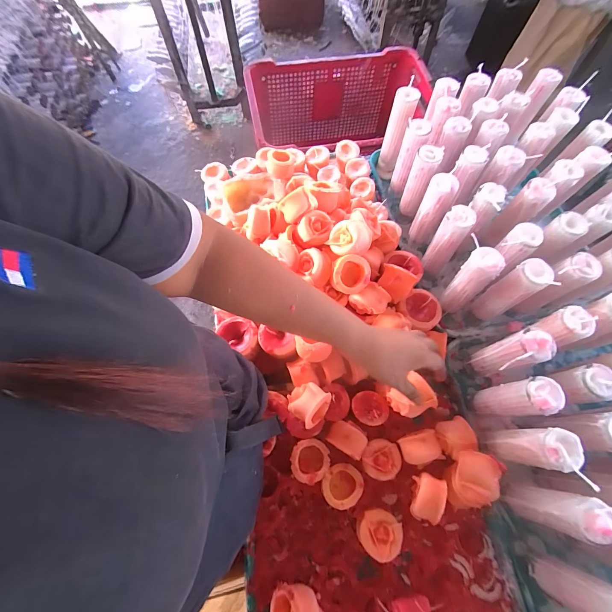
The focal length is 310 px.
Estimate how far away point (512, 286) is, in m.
0.448
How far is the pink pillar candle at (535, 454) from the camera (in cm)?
39.6
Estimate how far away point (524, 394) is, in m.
0.391
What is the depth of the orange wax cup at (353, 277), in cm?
46.3
